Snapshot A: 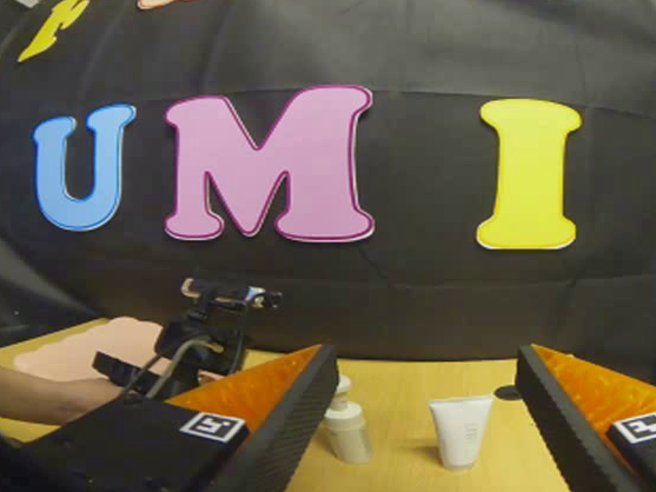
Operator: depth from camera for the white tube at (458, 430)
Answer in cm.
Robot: 31.0 centimeters.
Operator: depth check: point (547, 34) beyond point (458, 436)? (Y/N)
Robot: Y.
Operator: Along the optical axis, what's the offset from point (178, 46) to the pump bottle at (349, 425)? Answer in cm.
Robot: -22.2 centimeters.
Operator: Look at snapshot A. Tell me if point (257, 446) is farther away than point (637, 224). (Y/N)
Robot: N.
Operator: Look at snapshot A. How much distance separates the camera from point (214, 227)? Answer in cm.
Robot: 60.5 centimeters.
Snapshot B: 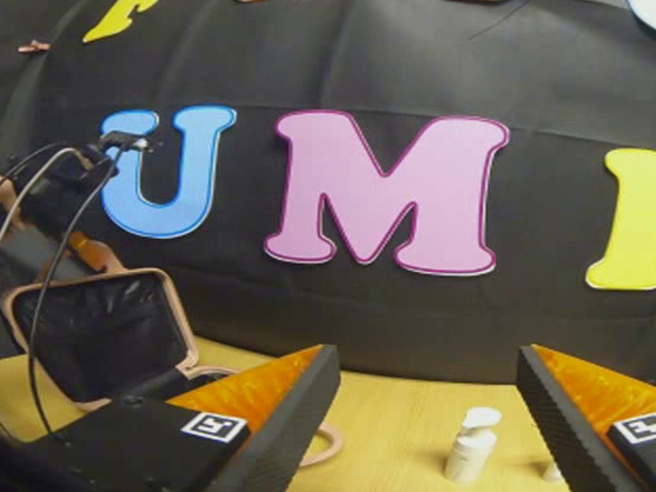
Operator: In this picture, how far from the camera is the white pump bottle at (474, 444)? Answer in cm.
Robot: 31.4 centimeters.
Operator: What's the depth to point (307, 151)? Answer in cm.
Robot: 56.2 centimeters.
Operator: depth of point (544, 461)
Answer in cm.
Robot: 35.3 centimeters.
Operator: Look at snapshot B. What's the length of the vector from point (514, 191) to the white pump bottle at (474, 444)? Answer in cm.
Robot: 40.9 centimeters.
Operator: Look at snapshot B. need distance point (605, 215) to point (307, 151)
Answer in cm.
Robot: 50.0 centimeters.
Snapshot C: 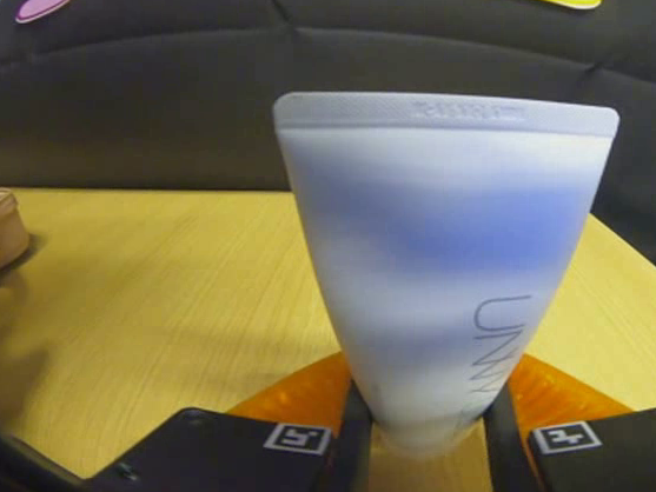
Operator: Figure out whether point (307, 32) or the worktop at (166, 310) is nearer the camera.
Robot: The worktop at (166, 310).
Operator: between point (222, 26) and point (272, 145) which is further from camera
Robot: Point (272, 145).
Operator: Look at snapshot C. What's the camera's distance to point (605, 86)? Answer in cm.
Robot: 27.1 centimeters.
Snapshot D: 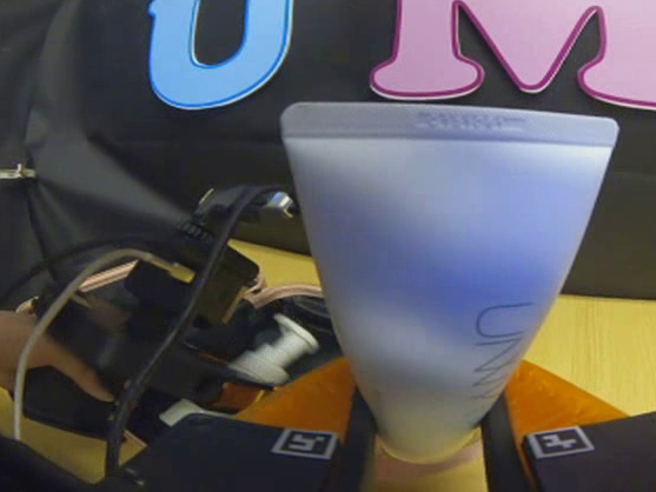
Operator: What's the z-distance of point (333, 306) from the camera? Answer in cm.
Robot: 7.7 centimeters.
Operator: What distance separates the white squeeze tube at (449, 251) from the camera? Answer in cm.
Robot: 5.4 centimeters.
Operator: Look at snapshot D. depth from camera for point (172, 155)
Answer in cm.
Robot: 58.9 centimeters.
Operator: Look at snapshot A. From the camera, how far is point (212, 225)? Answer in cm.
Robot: 60.5 centimeters.
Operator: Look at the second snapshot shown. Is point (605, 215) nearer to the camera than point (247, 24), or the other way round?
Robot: Point (605, 215).
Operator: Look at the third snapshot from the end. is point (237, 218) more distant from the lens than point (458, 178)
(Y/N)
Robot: Y.
